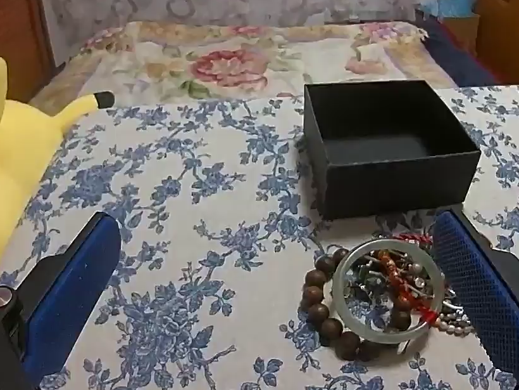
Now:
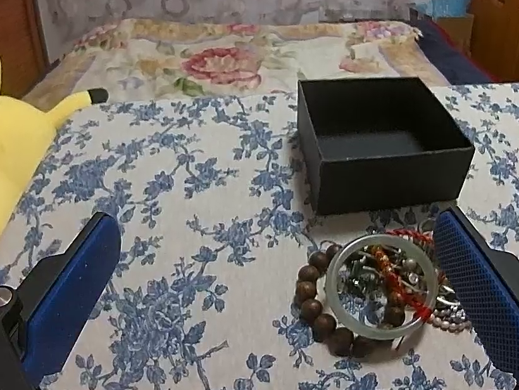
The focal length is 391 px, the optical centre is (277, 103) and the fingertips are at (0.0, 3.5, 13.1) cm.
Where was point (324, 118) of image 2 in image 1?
[330, 122]
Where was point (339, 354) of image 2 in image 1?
[346, 357]
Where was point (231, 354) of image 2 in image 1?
[238, 358]
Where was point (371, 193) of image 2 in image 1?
[378, 197]
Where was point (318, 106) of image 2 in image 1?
[324, 110]
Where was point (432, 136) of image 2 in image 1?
[438, 139]
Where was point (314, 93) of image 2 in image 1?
[320, 97]
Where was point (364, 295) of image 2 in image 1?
[371, 299]
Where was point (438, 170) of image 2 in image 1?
[444, 173]
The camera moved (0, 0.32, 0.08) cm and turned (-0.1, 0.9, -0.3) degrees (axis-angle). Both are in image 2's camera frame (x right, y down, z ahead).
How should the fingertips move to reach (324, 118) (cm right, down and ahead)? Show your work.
Match in image 1: (330, 122)
Lens distortion: small
Without the rotation = (330, 122) rotated by (0.1, -0.9, 0.3) degrees = (324, 122)
Disparity in y = 122 - 118 = 4 px, too small to triangulate
Depth by eye ≈ 39.1 cm
Right of the camera = (x - centre x) · depth / focal length = (324 - 277) · 39.1 / 391 = 4.7 cm
Down from the camera = (y - centre y) · depth / focal length = (118 - 103) · 39.1 / 391 = 1.5 cm
From the fingertips = (right, down, depth) - fingertips = (4.7, 1.5, 39.1) - (0.0, 3.5, 13.1) = (4.7, -2.0, 26.0) cm
Is that point where the fingertips would close? no
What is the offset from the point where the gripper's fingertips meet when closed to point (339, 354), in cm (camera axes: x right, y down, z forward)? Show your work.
Match in image 1: (346, 357)
Lens distortion: too large to triangulate
Depth by eye ≈ 19.6 cm
Right of the camera ≈ 3.7 cm
Down from the camera ≈ 14.9 cm
From the fingertips = (right, down, depth) - fingertips = (3.7, 14.9, 19.6) - (0.0, 3.5, 13.1) = (3.7, 11.4, 6.5) cm
Is that point where the fingertips would close? no
